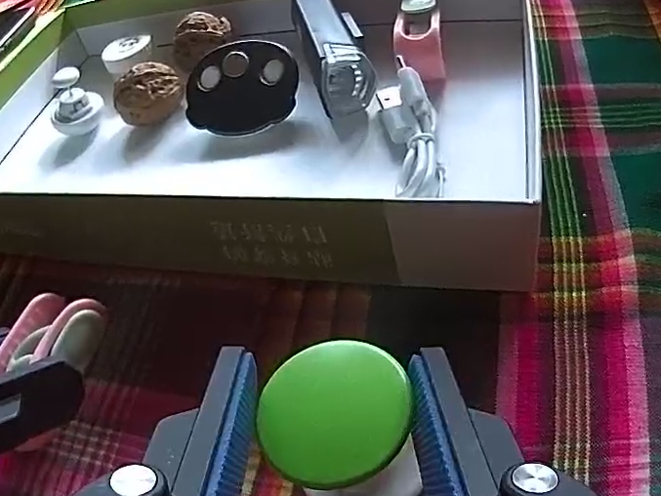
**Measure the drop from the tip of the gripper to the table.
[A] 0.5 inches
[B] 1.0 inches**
B

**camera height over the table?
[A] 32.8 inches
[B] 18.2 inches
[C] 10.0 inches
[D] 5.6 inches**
D

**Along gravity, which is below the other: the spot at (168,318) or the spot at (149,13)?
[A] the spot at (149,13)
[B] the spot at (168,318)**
B

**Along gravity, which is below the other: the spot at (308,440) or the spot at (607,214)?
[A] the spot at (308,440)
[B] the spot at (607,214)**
B

